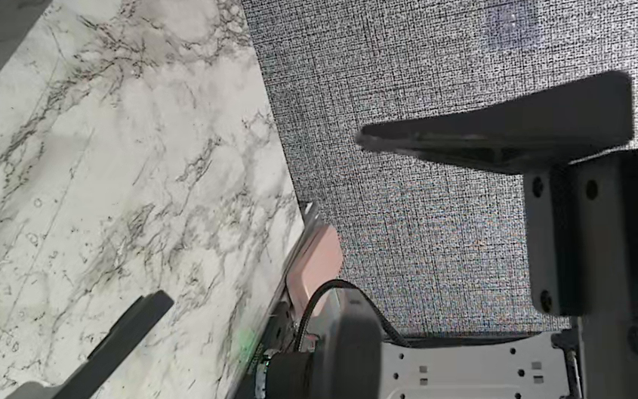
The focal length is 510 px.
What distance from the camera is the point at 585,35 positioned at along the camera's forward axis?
0.631 meters

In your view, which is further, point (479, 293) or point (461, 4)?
point (479, 293)

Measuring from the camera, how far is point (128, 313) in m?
0.176

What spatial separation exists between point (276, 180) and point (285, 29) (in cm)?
20.8

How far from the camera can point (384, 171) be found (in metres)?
0.795

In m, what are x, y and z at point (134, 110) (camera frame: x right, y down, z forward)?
(-0.158, -0.072, 0.436)

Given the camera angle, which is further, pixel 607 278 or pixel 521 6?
pixel 521 6

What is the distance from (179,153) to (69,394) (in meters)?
0.366

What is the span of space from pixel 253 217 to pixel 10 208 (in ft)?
1.076

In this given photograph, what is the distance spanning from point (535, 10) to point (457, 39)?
102 mm

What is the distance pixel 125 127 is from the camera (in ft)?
1.390

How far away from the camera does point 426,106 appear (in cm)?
72.9

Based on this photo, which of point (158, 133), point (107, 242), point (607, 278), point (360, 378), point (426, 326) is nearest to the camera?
point (360, 378)

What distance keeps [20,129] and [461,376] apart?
40.6 centimetres

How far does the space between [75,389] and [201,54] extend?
1.465 feet

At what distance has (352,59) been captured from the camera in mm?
723

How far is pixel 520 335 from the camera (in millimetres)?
871

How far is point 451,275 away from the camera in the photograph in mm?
855

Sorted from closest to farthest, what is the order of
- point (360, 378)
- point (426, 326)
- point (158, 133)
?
point (360, 378) < point (158, 133) < point (426, 326)

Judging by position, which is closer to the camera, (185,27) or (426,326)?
(185,27)

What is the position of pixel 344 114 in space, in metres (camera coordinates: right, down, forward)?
(0.042, -0.122, 0.766)

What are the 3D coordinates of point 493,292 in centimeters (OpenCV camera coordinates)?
(29.3, 14.3, 84.9)

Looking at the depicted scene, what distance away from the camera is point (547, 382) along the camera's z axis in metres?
0.442
